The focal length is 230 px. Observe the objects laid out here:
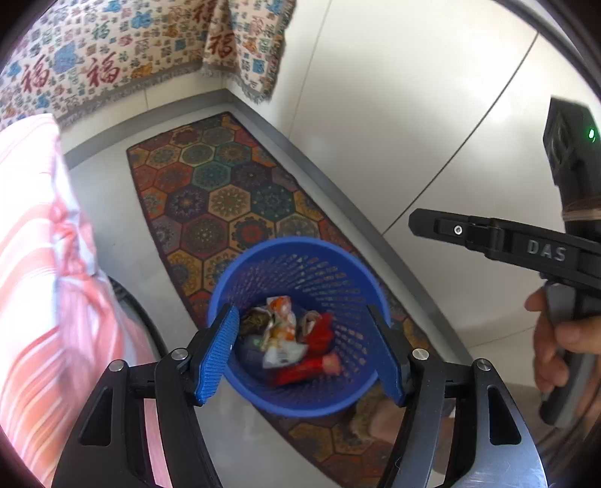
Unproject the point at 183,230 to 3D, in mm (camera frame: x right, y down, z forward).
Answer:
(-303, -45, 559)

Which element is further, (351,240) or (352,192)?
(351,240)

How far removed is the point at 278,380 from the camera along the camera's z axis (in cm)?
40.1

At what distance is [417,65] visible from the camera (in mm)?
273

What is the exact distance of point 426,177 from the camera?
1.275 ft

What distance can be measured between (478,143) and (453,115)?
0.06 meters

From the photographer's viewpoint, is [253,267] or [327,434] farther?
[327,434]

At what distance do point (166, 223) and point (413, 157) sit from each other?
61.7 cm

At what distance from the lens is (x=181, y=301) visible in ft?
1.58

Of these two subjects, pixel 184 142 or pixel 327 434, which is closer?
pixel 327 434

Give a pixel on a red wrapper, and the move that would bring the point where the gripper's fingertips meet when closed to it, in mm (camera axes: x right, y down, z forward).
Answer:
(304, 370), offset (12, 195, 262)

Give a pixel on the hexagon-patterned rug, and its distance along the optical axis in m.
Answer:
(225,195), 0.638 m

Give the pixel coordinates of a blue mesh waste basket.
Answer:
(300, 259)

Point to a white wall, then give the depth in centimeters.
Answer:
[394, 93], 34.3 centimeters

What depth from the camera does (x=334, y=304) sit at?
42.8 centimetres

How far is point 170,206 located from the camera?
1.908 feet

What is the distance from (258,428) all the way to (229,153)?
80.2 centimetres

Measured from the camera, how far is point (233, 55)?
571 millimetres

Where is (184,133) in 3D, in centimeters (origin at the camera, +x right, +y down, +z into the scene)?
(-43.4, -43.3, 72.9)

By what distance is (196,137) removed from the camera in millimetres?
731

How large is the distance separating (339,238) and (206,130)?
637 millimetres

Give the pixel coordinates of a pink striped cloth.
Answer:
(33,281)
